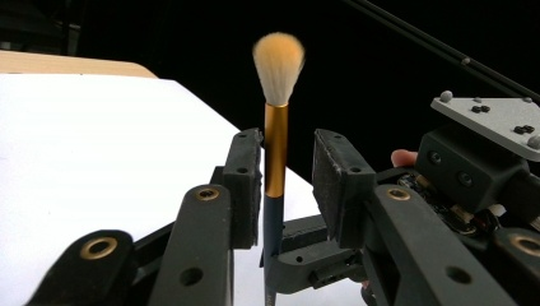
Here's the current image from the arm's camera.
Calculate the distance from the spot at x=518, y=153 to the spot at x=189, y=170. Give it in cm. Approx. 31.6 cm
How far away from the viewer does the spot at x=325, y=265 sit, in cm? Approx. 12.7 cm
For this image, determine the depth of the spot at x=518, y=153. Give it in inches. Approx. 4.7 in
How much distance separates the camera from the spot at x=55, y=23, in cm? Approx. 100.6 cm
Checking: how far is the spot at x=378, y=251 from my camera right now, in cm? Approx. 7.3 cm
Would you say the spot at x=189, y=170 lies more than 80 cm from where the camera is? No
